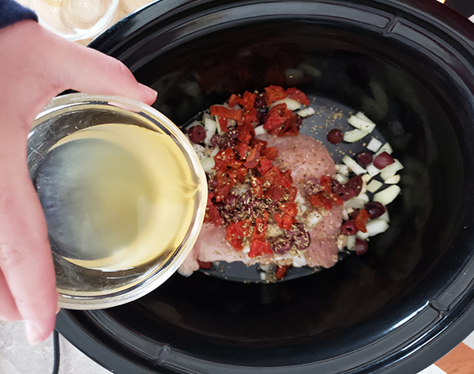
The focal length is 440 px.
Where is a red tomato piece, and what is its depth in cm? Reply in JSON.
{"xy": [226, 112], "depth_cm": 33.2}
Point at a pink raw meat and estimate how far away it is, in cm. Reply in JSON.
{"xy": [301, 169], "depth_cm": 32.9}
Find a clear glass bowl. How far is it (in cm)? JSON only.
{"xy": [126, 278], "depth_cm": 23.6}
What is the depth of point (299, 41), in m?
0.290
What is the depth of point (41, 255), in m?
0.199
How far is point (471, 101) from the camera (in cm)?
26.6
